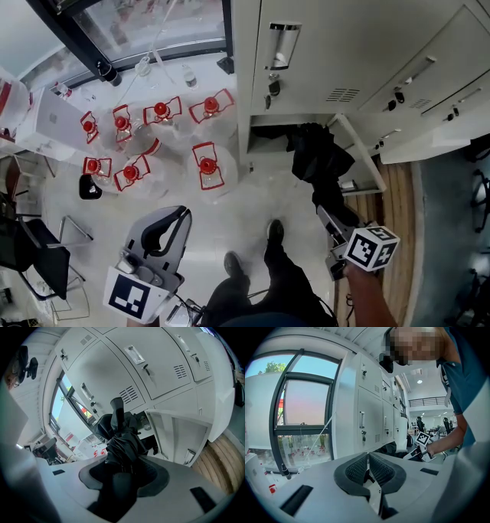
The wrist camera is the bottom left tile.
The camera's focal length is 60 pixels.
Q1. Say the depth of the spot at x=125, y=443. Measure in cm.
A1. 9.5 cm.

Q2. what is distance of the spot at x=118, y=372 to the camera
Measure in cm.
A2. 20.7 cm.

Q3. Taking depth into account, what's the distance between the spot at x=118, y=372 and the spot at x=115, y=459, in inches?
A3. 12.6 in.

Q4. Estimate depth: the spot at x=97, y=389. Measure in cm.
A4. 25.8 cm.

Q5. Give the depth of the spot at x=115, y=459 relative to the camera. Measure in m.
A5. 0.085 m.

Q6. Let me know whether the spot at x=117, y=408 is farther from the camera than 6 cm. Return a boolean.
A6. True

